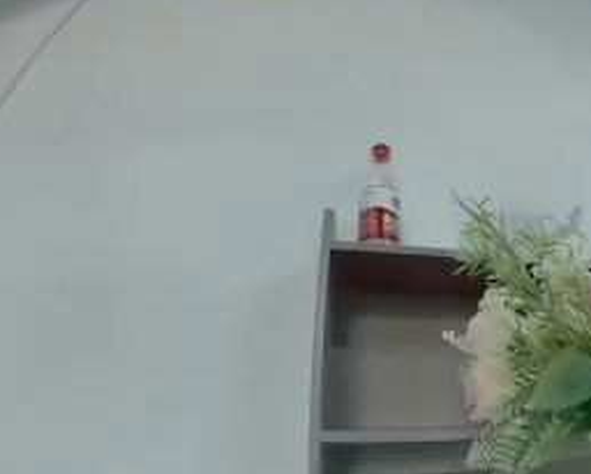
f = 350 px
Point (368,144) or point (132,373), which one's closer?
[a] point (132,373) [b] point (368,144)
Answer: [a] point (132,373)
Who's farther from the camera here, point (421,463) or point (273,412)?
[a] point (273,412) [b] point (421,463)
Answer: [a] point (273,412)
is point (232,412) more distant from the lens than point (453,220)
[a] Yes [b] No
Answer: [b] No
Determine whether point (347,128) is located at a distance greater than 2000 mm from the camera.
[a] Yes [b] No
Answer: [b] No
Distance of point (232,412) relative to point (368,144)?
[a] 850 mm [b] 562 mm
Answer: [b] 562 mm
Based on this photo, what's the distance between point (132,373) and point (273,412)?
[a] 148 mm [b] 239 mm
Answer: [b] 239 mm
